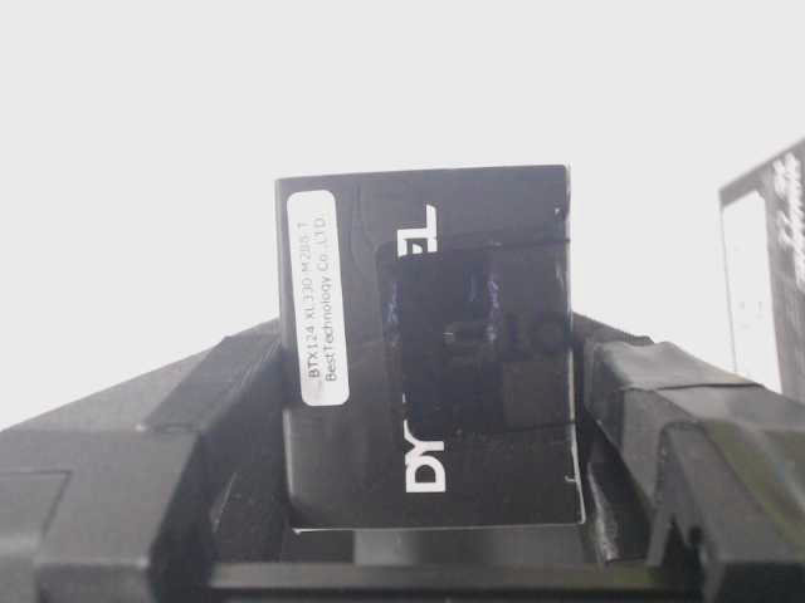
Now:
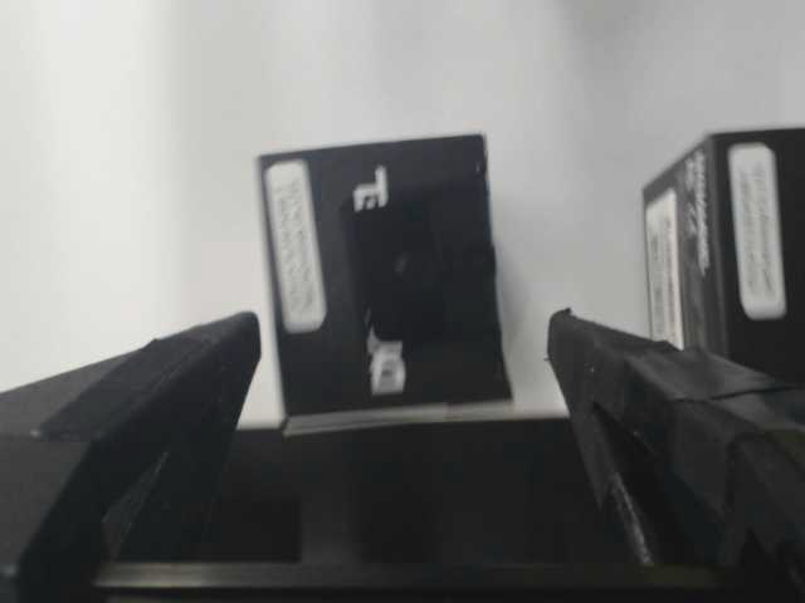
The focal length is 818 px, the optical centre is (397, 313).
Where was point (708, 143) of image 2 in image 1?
[801, 149]
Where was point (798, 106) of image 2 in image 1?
out of view
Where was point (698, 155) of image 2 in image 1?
[790, 159]
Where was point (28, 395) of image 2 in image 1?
on the gripper
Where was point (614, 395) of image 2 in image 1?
on the gripper
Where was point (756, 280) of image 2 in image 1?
out of view
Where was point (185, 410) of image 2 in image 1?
on the gripper
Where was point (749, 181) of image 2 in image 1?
out of view
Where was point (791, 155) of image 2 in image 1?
out of view
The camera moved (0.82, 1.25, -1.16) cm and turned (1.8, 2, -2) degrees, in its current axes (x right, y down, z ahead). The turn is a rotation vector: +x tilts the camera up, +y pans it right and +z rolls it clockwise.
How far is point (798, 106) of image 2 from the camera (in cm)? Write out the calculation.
In image 1: out of view, so can't triangulate
Depth by eye ≈ 21.8 cm
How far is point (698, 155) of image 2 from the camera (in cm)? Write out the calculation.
In image 1: (790, 159)
Lens distortion: small
With the camera's turn undone = (790, 159) rotated by (-1.8, -2, 2) degrees = (758, 201)
Parallax in x = 758 − 698 = 60 px
Pixels from centre = 758 − 397 = 361 px
Depth = (focal length × move right − pixels from centre × move ahead) ÷ parallax = (818 × 0.82 − 361 × (-1.16)) ÷ 60 = (670.76 − (-418.76)) ÷ 60 = 1089.52 ÷ 60 = 18.2 cm
